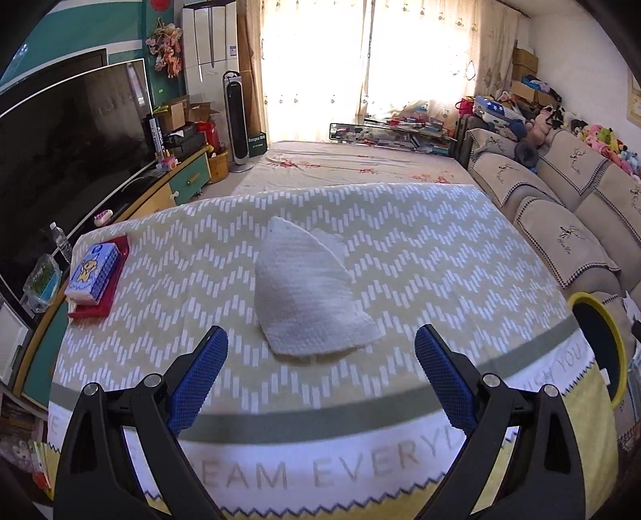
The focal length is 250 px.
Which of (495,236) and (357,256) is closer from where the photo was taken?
(357,256)

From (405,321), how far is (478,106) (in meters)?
2.449

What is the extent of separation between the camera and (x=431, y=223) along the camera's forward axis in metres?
0.268

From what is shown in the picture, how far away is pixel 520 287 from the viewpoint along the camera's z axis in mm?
207

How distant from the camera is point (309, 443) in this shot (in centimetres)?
12.2

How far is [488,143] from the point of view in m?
1.448

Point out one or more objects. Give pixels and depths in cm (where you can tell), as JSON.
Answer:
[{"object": "blue tissue pack", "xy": [94, 272]}, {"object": "red tray", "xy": [116, 280], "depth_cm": 20.8}, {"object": "table", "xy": [461, 248], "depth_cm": 24.7}, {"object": "white cloth", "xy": [309, 296], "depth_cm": 15.3}]

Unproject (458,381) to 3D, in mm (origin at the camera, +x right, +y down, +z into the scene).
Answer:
(48, 40, 67)

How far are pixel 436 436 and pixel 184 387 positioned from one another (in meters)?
0.152

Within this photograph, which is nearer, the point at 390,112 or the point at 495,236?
the point at 495,236

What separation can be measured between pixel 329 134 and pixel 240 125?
855 millimetres

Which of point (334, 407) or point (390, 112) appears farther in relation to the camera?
point (390, 112)

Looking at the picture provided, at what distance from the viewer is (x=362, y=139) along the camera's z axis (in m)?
2.137

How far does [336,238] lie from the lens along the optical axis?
0.828 ft

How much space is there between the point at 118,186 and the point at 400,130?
93.99 inches

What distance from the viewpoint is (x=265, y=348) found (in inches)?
6.69

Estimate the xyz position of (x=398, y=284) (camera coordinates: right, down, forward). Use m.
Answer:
(0.072, 0.018, 0.213)

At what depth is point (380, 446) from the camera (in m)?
0.119
